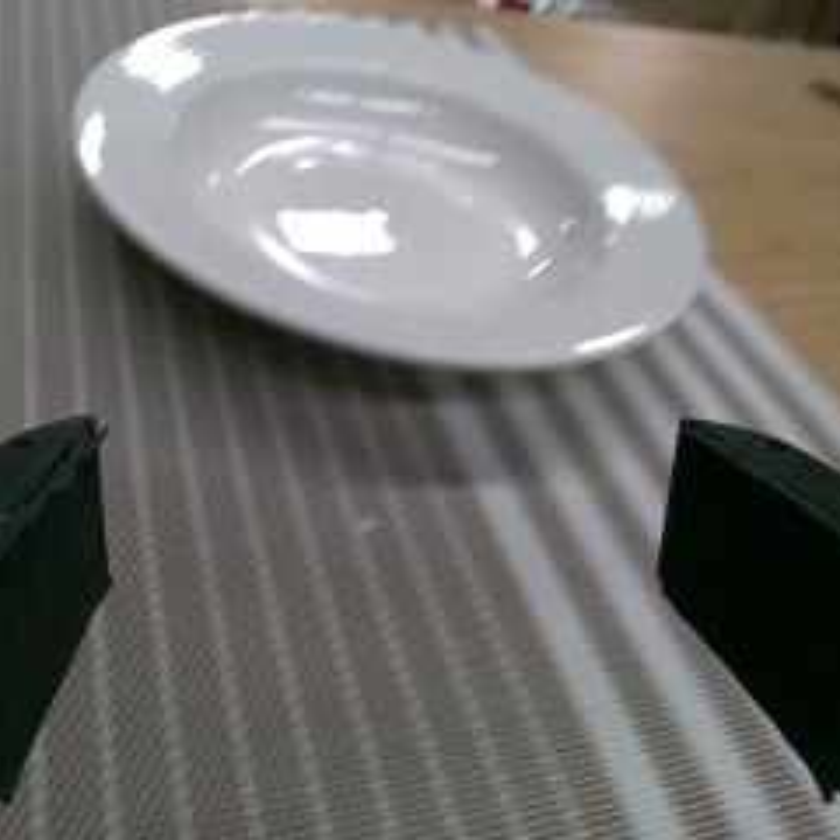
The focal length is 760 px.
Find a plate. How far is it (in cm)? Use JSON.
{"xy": [376, 183], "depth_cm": 30.0}
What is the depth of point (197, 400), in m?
0.210
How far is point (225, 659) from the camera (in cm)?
16.2
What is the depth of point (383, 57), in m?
0.315
